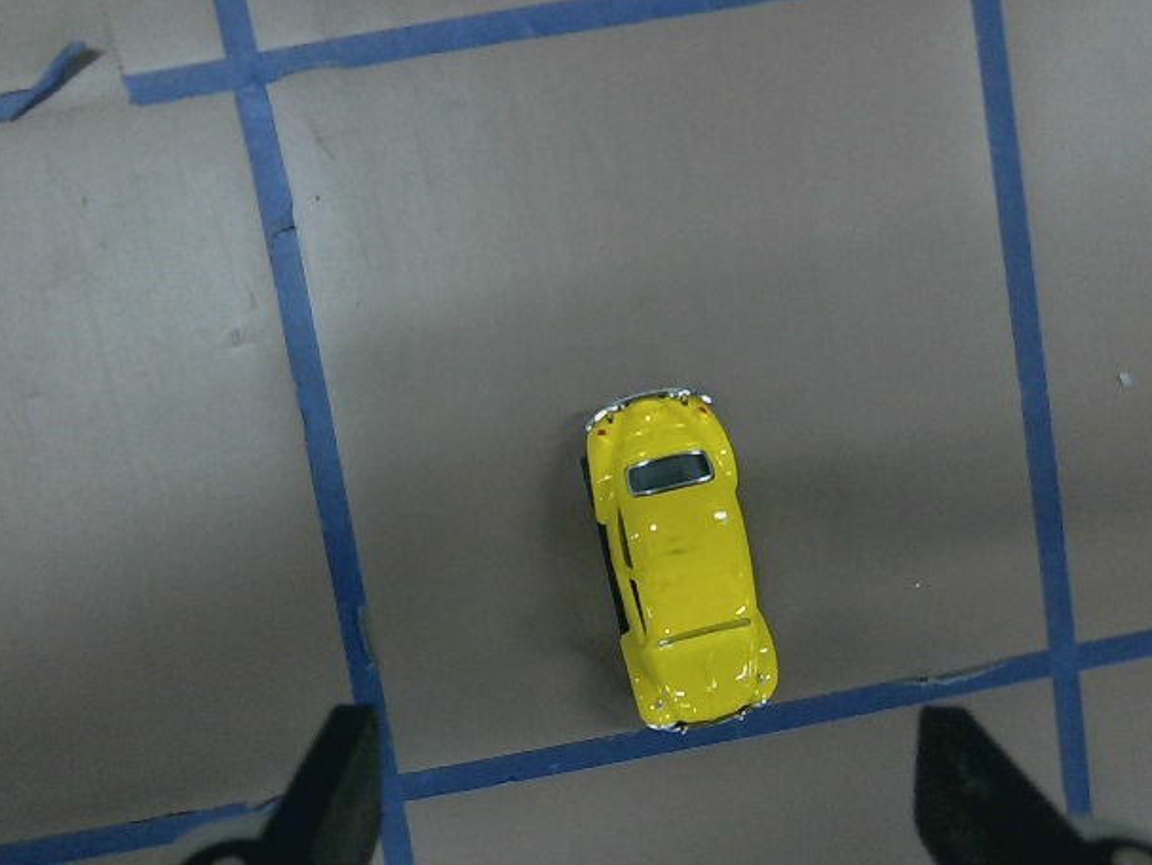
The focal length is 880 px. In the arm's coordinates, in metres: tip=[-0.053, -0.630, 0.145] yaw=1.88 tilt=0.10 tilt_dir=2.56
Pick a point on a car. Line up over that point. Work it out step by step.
Car: pixel (700, 654)
Where the gripper would land: (580, 560)
Error right in the image ≈ 0.035 m
Error up in the image ≈ -0.024 m
Image right, in the arm's axes = (cos(yaw), sin(yaw)) = (cos(1.88), sin(1.88)) = (-0.304, 0.953)
Image up, in the arm's axes = (-sin(yaw), cos(yaw)) = (-0.953, -0.304)
Move = error right × image right + error up × image up = 0.035 × (-0.304, 0.953) + (-0.024) × (-0.953, -0.304) = (0.012, 0.041) m
New position = tip + move = (-0.053, -0.630) + (0.012, 0.041) = (-0.041, -0.589) m
Distance to move = √(0.012² + 0.041²) = 0.043 m
Lined up to begin with (within 0.02 m)? 0.043 ≥ 0.02, so no
